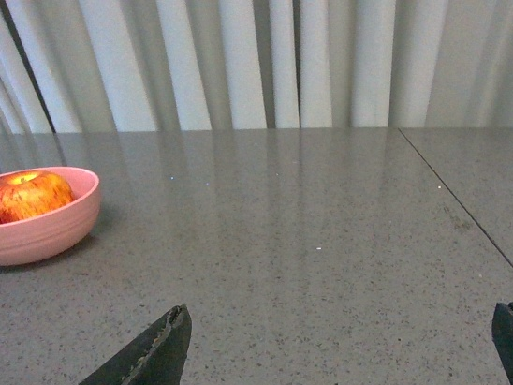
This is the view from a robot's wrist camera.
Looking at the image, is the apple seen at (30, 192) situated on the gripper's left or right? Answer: Left.
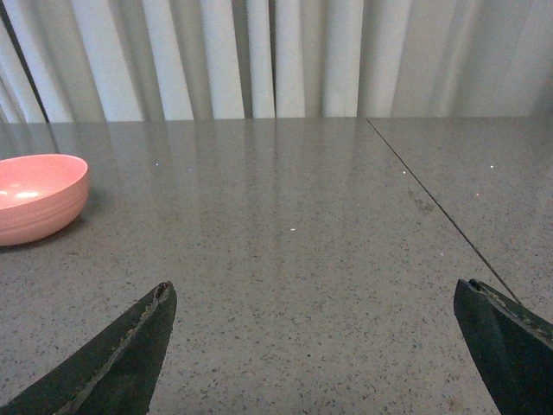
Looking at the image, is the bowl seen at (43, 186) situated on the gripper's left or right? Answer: Left.
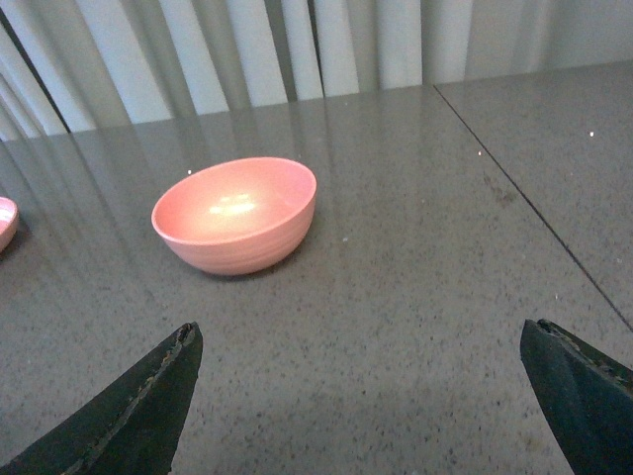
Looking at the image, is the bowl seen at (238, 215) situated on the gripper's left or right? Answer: Left.
